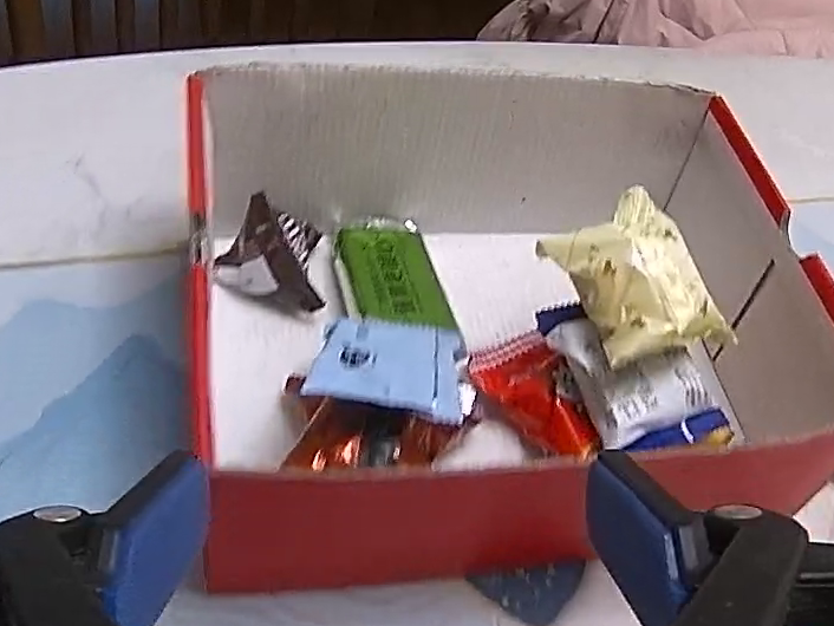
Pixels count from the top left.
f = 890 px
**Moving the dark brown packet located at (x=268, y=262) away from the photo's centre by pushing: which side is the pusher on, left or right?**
right

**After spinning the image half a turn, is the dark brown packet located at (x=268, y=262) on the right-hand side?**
yes

